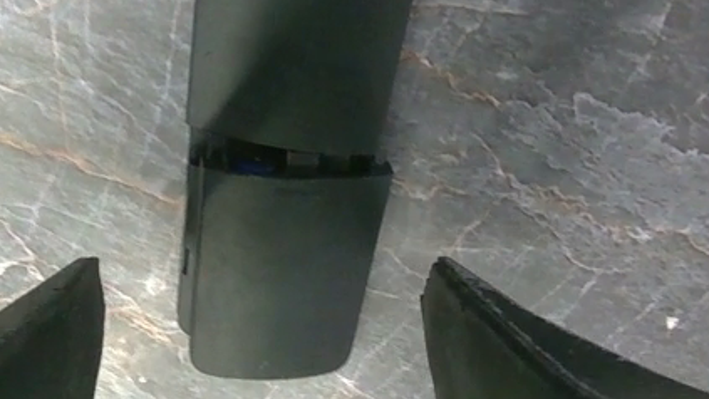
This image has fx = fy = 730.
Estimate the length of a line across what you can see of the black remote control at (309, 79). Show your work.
Real size ~ 3.8 cm
Edges: (190, 69), (390, 86)
Apparent size = sqrt((390 - 190)**2 + (86 - 69)**2) = 201 px
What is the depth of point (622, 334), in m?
0.166
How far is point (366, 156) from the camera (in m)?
0.143
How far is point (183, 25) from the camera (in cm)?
14.3
